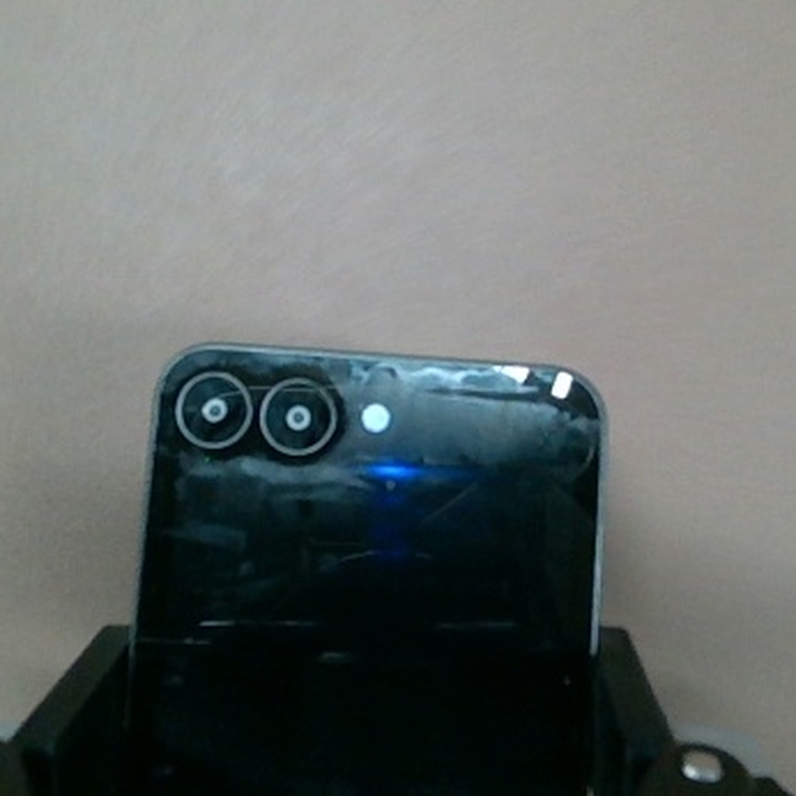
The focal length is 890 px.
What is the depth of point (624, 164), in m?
0.193
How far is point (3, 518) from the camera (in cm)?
18.9
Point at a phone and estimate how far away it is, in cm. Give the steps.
Pixel: (364, 629)
Edge pixels: (136, 608), (595, 638)
Apparent size = √((595 − 136)² + (638 − 608)²) = 460 px
Actual size ≈ 7.2 cm
Depth = focal length × actual size ÷ apparent size = 890 × 7.2 ÷ 460 = 13.9 cm
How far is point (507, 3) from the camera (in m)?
0.194
